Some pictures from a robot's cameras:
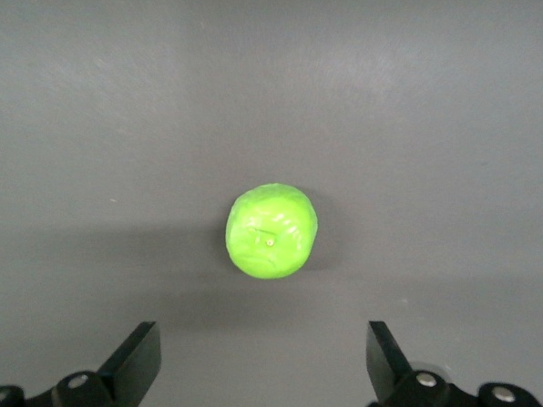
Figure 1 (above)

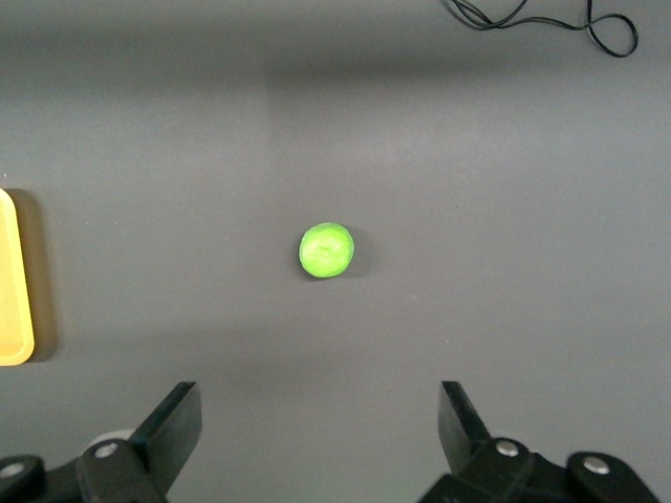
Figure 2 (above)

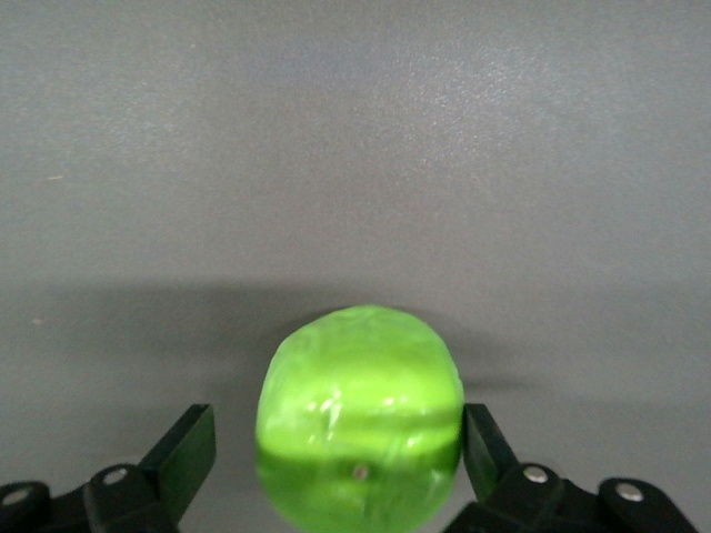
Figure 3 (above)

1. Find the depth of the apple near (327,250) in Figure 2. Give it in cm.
~52.0 centimetres.
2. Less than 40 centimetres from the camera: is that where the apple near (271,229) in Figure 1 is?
Yes.
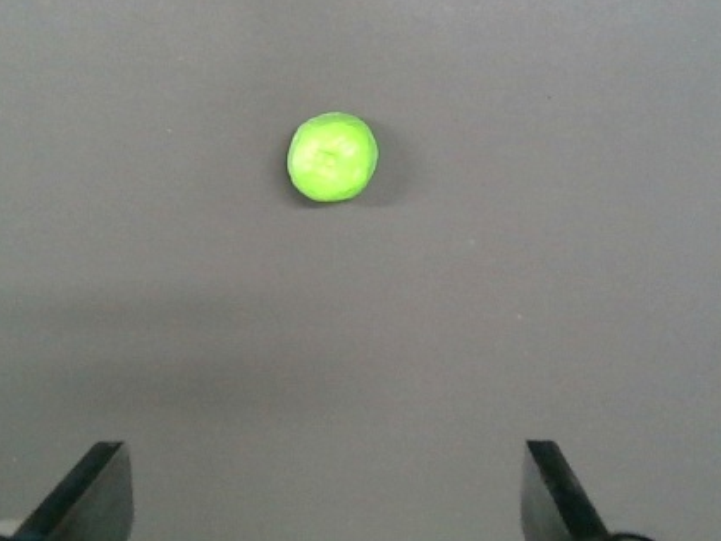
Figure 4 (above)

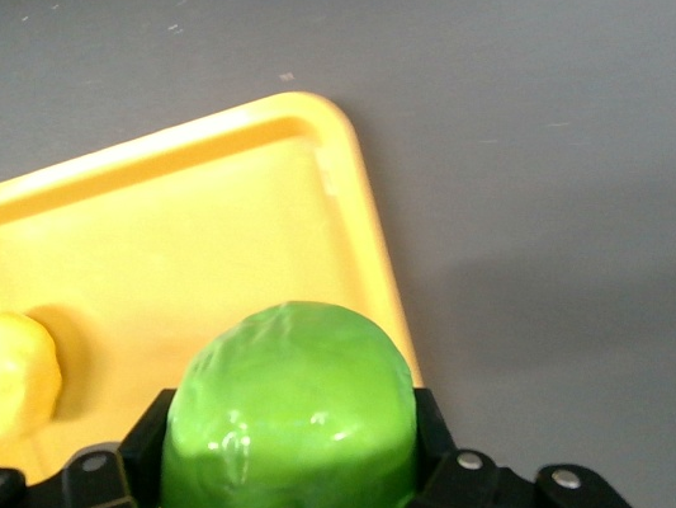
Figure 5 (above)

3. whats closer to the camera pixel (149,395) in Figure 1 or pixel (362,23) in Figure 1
Pixel (362,23) in Figure 1.
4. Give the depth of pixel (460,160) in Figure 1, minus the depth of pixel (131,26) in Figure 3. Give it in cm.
13.5 centimetres.
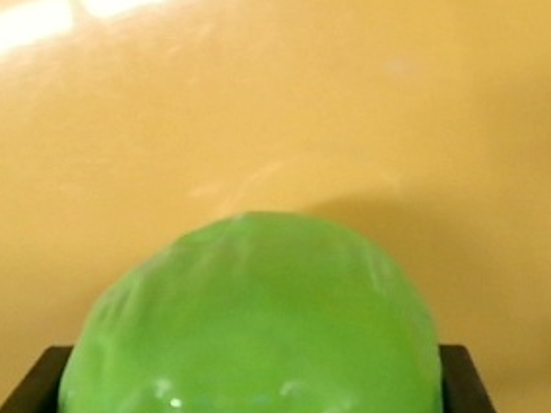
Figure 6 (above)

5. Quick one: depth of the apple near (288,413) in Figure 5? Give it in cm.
~10.9 centimetres.
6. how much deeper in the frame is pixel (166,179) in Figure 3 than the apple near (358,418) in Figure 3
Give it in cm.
~5.1 centimetres.
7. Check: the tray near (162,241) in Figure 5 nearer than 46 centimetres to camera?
Yes.
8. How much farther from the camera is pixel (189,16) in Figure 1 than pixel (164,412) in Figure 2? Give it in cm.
16.5 centimetres.
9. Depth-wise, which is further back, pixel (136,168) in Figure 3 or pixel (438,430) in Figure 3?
Pixel (136,168) in Figure 3.
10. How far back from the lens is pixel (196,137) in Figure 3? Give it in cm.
~17.1 centimetres.
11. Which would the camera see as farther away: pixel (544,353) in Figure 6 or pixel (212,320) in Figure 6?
Pixel (544,353) in Figure 6.
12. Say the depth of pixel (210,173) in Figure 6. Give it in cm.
~18.4 centimetres.
